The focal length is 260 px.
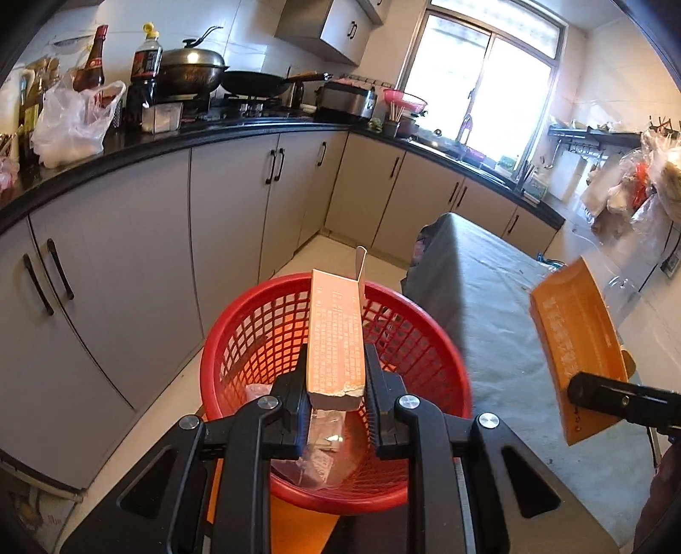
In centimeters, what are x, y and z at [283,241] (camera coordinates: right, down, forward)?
(-27.3, -20.8, 126.6)

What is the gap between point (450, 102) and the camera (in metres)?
1.52

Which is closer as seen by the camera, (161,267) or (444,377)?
(444,377)

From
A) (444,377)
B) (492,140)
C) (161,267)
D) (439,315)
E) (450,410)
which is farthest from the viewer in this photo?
(492,140)

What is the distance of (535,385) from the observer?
21.2cm

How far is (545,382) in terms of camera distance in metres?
0.22

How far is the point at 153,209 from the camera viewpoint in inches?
17.45

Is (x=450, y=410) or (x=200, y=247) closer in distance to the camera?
(x=450, y=410)

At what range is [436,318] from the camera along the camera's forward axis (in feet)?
1.15

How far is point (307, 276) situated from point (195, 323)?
72.4 centimetres

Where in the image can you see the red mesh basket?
(256,337)

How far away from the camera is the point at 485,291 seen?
1.099 ft

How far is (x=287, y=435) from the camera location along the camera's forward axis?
0.07m

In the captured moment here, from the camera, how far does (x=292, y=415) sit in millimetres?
75

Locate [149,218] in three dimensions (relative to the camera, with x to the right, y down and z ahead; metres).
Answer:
(-0.407, -0.139, 0.441)

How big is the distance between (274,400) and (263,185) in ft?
2.92

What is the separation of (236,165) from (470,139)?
1.79m

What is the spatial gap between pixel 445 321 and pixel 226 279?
2.605 feet
